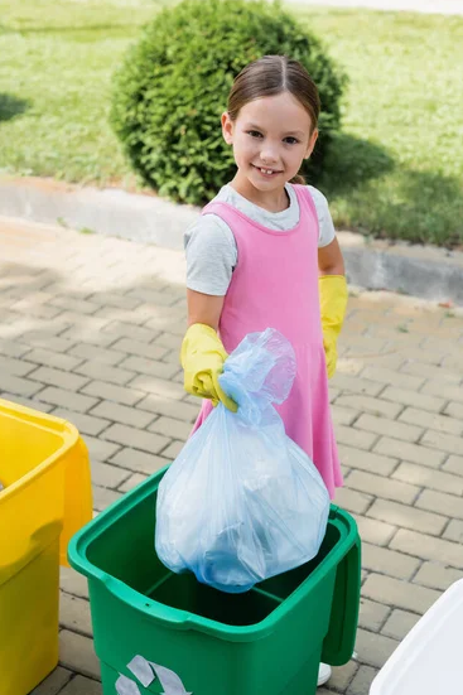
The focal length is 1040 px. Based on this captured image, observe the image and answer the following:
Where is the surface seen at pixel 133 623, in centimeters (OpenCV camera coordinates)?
(-21, 60, 226)

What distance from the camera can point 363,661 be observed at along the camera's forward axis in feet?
9.90

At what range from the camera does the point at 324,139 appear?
6.46m

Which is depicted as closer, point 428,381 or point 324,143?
point 428,381

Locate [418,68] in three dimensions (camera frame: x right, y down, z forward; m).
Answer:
(1.62, -2.41, 9.02)

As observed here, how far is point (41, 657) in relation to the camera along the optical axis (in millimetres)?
2870

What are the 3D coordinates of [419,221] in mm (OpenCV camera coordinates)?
(1039, -697, 5761)

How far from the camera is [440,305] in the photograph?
210 inches

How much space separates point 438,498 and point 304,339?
147 cm

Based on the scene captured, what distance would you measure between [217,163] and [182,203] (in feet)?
1.18

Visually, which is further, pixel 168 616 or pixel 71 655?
pixel 71 655

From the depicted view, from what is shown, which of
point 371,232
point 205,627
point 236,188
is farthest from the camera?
point 371,232

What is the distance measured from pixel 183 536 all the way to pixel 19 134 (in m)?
5.70

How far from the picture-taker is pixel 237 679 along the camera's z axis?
2.18m

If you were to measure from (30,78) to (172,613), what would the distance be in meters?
7.54

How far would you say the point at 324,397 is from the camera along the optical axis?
2.68 metres

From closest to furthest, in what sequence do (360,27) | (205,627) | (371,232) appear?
(205,627)
(371,232)
(360,27)

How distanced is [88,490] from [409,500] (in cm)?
148

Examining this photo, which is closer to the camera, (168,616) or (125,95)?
(168,616)

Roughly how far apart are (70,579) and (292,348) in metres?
1.44

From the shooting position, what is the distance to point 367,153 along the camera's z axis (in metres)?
6.89

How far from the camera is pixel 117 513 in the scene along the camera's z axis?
2.48 meters

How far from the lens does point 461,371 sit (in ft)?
15.4
